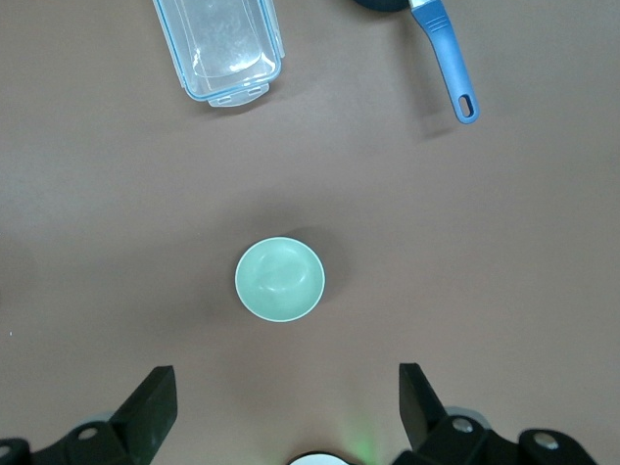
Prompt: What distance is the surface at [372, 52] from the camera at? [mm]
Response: The surface at [372, 52] sits about 550 mm away.

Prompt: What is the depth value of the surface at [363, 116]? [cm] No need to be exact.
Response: Somewhere near 57 cm.

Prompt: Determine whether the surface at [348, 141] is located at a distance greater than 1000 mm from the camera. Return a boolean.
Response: false

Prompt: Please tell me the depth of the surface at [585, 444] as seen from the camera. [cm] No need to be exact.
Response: About 70 cm.

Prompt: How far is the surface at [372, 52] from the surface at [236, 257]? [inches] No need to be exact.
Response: That's roughly 15 in.

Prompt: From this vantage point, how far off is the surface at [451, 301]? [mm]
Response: Looks like 635 mm.

